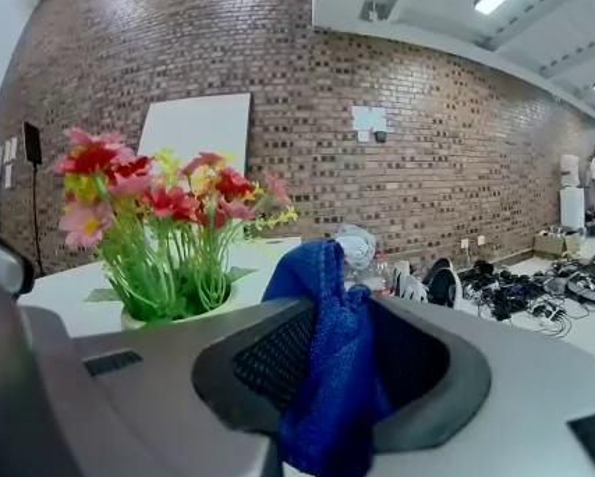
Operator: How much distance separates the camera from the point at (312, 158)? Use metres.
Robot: Maybe 1.54 metres.
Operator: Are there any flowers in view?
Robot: Yes, a bunch in a pot.
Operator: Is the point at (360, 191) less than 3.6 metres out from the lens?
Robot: Yes.
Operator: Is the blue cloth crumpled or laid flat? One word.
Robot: Crumpled
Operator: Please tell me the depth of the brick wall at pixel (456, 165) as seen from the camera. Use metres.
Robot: About 1.52 metres.
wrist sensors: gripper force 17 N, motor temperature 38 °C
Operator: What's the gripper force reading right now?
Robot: The gripper force reads 17 N.
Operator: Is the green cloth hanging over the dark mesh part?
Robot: No, that cloth is blue.
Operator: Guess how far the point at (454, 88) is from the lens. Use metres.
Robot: 1.37 metres from the camera.
